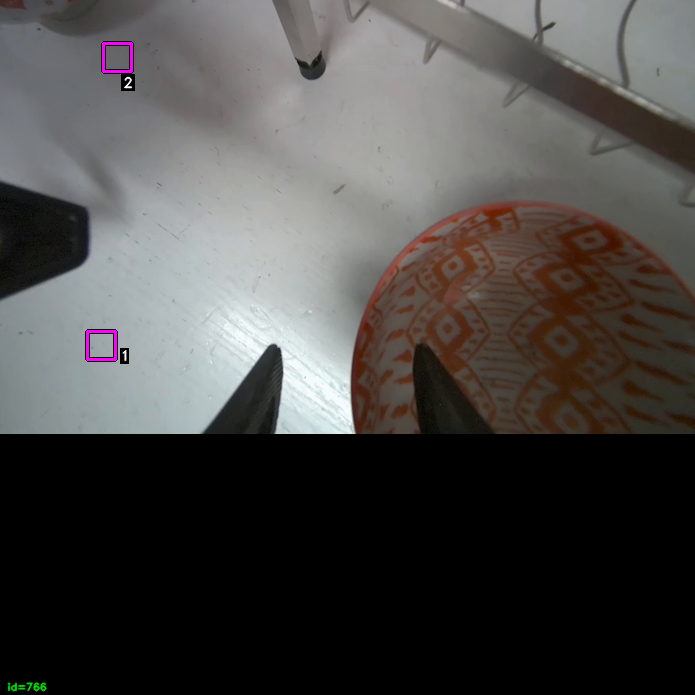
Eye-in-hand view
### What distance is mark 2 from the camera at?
Approx. 17.1 cm.

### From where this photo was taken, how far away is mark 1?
Approx. 15.6 cm.

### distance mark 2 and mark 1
Approx. 17.0 cm.

